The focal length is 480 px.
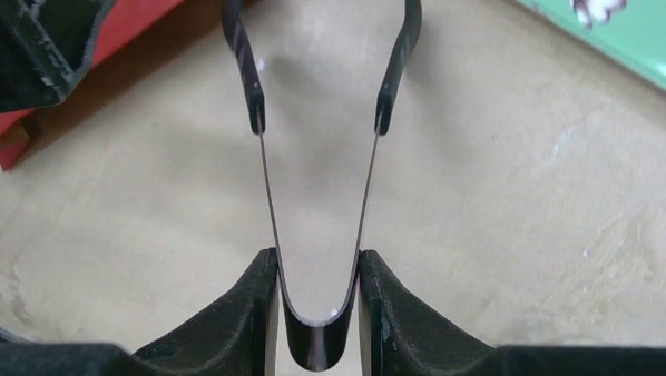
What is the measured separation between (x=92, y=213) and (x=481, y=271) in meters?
0.259

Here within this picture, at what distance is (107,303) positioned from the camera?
0.318m

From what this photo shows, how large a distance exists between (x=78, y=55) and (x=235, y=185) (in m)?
0.149

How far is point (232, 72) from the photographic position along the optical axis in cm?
31.9

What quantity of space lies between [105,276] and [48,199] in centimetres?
7.3

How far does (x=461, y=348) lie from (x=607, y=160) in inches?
9.19

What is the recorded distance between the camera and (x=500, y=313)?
266 millimetres

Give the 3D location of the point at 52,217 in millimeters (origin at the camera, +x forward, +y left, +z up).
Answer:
(335, 199, -21)

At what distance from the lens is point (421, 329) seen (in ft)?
0.279

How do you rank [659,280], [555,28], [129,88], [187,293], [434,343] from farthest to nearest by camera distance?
[129,88] → [187,293] → [555,28] → [659,280] → [434,343]

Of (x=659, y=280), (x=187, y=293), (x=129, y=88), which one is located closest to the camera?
(x=659, y=280)

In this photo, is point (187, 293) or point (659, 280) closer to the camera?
point (659, 280)

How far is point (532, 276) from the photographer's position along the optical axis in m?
0.266

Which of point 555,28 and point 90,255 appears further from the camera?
point 90,255

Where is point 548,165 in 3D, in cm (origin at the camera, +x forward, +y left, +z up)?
(27.1, -12.0, 1.2)

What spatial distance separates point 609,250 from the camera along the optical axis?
0.259 metres

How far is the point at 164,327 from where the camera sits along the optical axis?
0.308m

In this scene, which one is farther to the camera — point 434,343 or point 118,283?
point 118,283

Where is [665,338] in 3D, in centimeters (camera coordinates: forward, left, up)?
(24.8, -17.4, -7.9)

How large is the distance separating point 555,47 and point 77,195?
322mm

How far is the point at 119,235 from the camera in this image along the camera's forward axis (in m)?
0.322

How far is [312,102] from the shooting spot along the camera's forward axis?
1.001 ft

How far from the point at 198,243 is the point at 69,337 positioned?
0.116m
